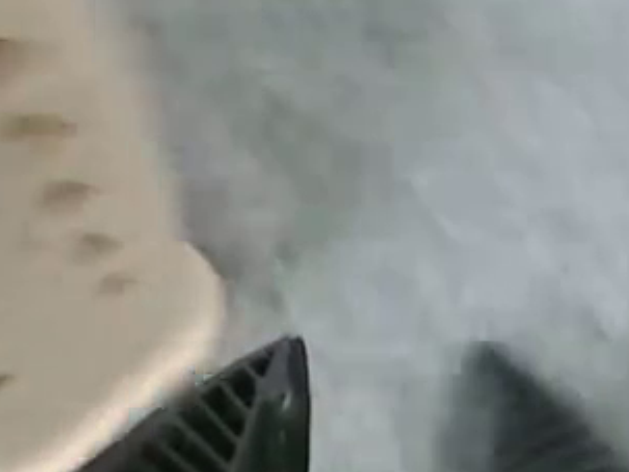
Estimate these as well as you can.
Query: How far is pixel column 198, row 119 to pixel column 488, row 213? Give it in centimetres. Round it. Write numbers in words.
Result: eight centimetres
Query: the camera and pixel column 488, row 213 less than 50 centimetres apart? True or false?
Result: true
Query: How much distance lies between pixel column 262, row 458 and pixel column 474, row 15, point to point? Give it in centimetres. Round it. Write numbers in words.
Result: sixteen centimetres
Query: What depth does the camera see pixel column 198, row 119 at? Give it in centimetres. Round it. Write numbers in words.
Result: twenty-four centimetres
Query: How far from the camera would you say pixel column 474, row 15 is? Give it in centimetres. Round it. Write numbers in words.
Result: twenty-five centimetres
